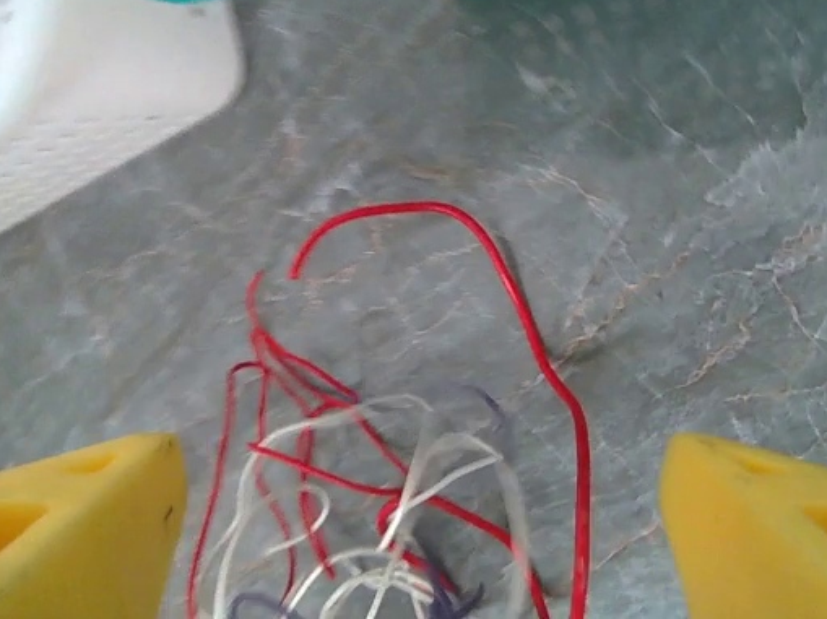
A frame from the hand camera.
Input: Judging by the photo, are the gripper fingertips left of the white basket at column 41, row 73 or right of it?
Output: right
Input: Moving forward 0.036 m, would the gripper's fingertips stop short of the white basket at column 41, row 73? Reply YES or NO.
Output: YES
